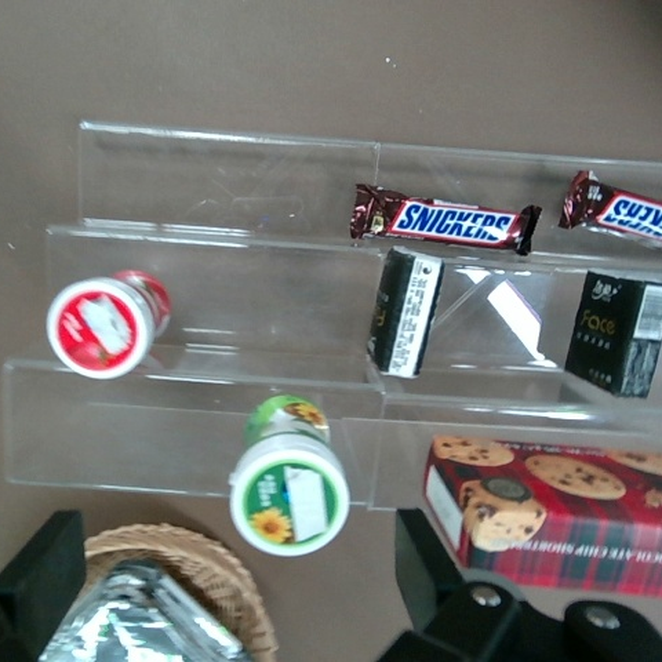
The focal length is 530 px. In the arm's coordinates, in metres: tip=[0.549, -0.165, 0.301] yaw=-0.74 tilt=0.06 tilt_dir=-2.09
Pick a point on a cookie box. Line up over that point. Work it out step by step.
Cookie box: at (534, 513)
Going straight down, the gripper lands at: (260, 334)
Error right in the image ≈ 0.131 m
Error up in the image ≈ -0.051 m
Image right, in the arm's axes = (cos(yaw), sin(yaw)) = (cos(-0.74), sin(-0.74)) = (0.738, -0.674)
Image up, in the arm's axes = (-sin(yaw), cos(yaw)) = (0.674, 0.738)
Move = error right × image right + error up × image up = 0.131 × (0.738, -0.674) + (-0.051) × (0.674, 0.738) = (0.062, -0.126) m
Target = tip + move = (0.549, -0.165) + (0.062, -0.126) = (0.611, -0.291) m
Length of the move = √(0.062² + (-0.126)²) = 0.140 m
Lined up to begin with (within 0.02 m)? 0.140 ≥ 0.02, so no
